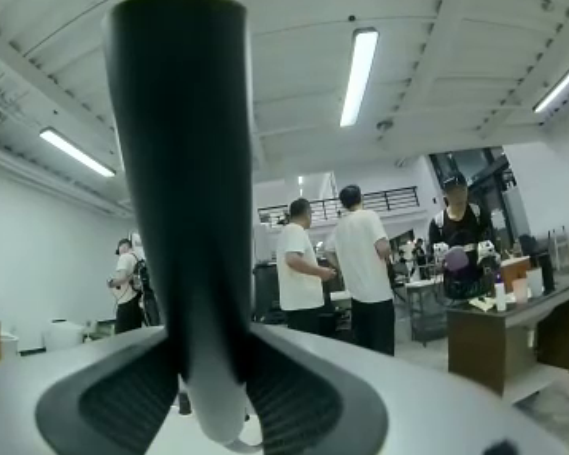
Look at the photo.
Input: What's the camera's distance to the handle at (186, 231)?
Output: about 5 cm
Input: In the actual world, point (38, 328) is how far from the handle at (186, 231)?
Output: about 442 cm
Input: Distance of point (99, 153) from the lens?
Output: about 263 cm
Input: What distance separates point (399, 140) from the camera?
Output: about 380 cm
